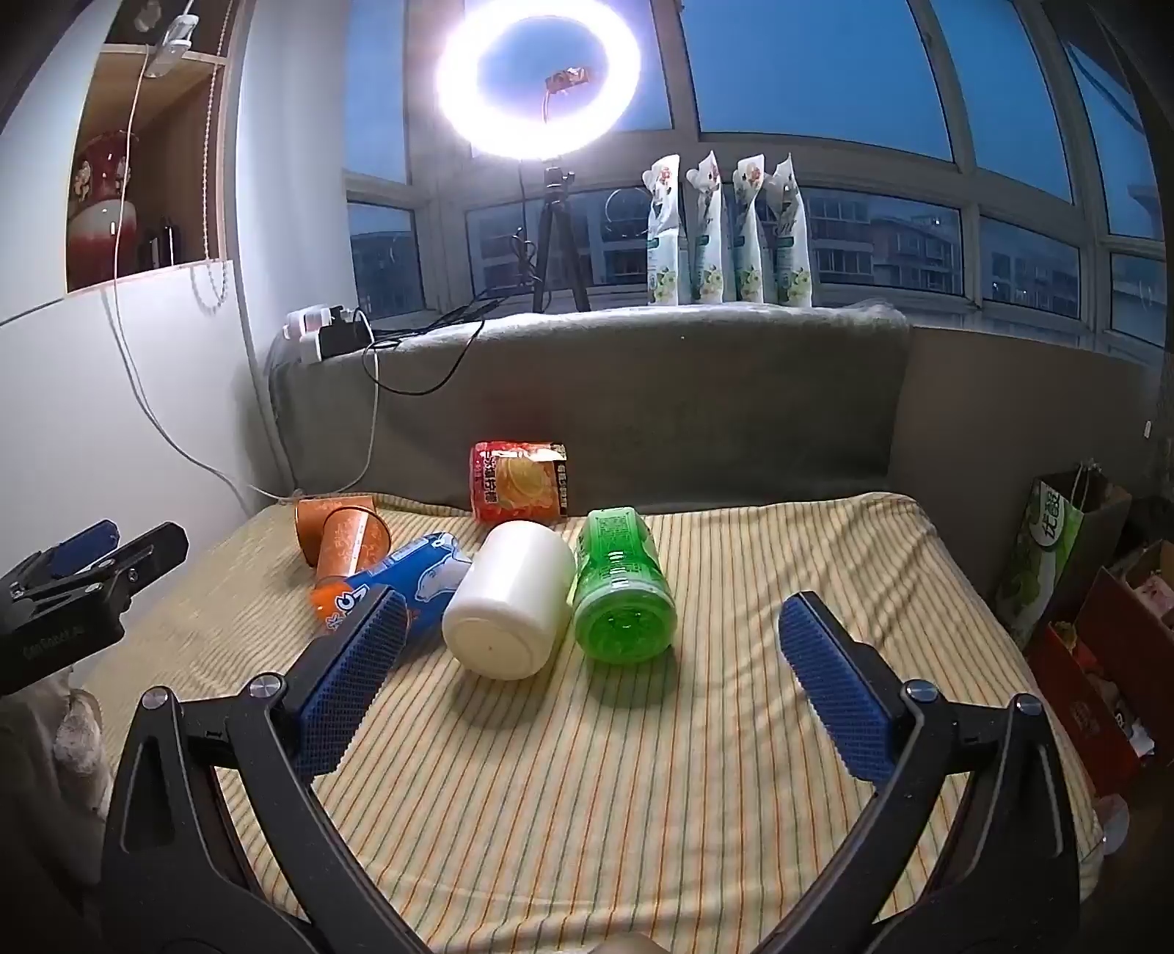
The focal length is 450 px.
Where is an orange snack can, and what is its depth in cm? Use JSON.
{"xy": [515, 481], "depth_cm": 42.9}
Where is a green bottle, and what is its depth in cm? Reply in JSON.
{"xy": [625, 614], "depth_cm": 25.6}
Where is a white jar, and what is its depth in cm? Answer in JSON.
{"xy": [507, 614], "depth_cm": 24.5}
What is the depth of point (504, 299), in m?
1.21
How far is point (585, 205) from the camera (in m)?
1.09
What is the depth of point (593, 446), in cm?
49.1
